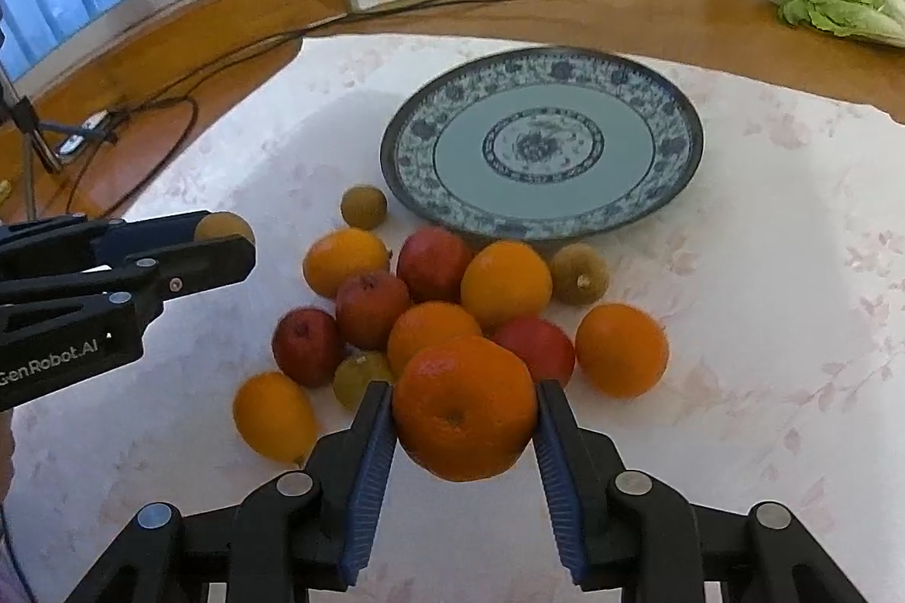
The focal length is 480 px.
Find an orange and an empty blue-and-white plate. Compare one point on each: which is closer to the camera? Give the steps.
Orange: at (464, 408), depth ≈ 10.0 cm
Empty blue-and-white plate: at (542, 143), depth ≈ 25.9 cm
Comparison: 10.0 < 25.9
Closer to the camera: orange
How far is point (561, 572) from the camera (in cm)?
13.5
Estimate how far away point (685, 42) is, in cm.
33.5
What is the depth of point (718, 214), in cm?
21.2
